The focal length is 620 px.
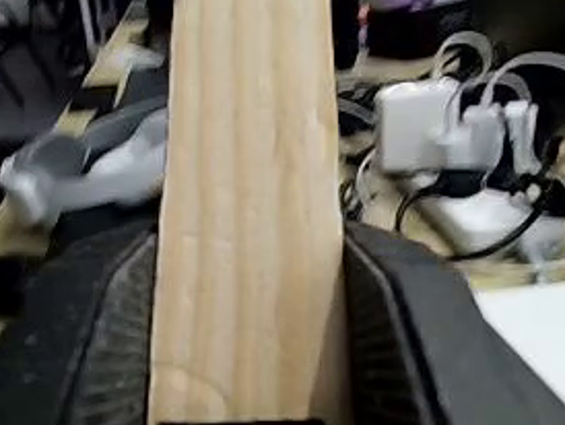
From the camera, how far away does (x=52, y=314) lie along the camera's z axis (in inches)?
2.66

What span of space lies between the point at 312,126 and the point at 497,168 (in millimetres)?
518

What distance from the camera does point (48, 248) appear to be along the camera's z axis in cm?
55.6

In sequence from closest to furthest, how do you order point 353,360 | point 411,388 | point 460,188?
point 411,388
point 353,360
point 460,188

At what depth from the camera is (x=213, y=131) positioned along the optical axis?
0.102 meters

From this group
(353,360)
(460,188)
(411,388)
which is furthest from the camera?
(460,188)

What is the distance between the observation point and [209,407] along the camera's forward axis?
0.083m

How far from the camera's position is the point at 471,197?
0.569m

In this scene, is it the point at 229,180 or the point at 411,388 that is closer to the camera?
the point at 411,388

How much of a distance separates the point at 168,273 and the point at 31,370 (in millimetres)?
33

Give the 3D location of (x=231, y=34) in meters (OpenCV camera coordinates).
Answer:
(-0.009, -0.031, 0.110)

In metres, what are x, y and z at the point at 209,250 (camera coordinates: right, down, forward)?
(-0.011, 0.006, 0.092)

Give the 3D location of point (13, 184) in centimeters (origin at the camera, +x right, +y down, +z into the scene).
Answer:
(-25.0, -2.6, 56.8)

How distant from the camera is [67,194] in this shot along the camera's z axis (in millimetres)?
541

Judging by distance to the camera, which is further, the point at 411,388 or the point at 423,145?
the point at 423,145

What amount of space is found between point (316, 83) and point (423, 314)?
52mm

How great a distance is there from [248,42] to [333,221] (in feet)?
0.121

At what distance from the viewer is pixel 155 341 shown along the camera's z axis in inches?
3.41

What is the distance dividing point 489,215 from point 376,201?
13.1 centimetres

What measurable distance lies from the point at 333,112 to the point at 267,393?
4.7 cm

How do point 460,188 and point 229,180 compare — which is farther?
point 460,188

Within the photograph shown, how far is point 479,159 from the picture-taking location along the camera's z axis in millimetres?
578

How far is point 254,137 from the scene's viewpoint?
0.333ft
